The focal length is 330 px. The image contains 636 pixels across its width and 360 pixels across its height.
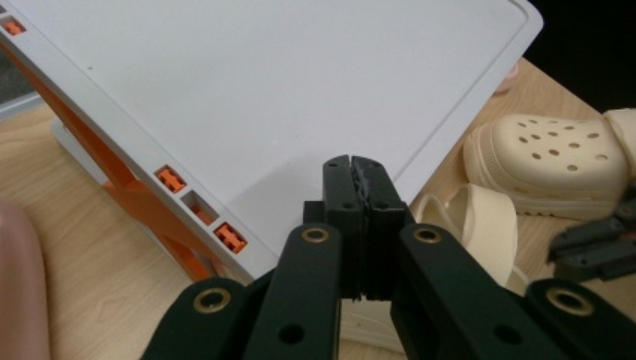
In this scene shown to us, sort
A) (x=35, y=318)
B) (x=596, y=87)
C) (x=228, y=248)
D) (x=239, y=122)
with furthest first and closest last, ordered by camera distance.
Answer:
(x=596, y=87) > (x=35, y=318) > (x=239, y=122) > (x=228, y=248)

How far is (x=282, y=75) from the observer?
0.13 meters

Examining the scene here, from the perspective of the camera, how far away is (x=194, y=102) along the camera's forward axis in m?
0.12

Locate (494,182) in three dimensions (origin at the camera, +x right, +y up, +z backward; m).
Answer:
(0.172, -0.002, -0.318)

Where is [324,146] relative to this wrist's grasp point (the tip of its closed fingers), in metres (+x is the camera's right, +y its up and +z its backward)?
(-0.007, 0.015, -0.011)

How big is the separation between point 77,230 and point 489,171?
36.0 cm

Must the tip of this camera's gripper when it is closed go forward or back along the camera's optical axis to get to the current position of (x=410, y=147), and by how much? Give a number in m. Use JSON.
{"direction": "forward", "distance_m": 0.020}

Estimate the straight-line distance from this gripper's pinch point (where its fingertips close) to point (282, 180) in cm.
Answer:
2.2

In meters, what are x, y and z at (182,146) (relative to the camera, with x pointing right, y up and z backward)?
(-0.046, 0.011, -0.109)

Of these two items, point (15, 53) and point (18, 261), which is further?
point (18, 261)

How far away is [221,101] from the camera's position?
0.12m

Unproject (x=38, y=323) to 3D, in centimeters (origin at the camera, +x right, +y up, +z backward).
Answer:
(-17.2, -8.8, -19.9)

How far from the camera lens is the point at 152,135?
0.11 meters

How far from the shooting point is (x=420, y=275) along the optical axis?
0.06m

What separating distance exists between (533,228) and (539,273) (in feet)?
0.16

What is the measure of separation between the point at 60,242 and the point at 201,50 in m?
0.20

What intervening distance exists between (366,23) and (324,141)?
78 millimetres

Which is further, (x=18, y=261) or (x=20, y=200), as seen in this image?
(x=20, y=200)

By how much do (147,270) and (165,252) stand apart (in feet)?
0.06

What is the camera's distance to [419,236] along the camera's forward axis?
0.07 meters

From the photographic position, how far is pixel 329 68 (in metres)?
0.14

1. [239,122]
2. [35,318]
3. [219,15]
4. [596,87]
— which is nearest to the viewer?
[239,122]

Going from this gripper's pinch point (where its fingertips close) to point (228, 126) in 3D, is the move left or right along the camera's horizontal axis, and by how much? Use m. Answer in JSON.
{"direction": "left", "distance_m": 0.042}

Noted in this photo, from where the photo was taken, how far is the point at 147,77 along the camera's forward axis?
0.390 ft

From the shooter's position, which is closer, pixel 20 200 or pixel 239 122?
pixel 239 122

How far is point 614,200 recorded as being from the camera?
1.062 ft

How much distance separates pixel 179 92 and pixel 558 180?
0.33m
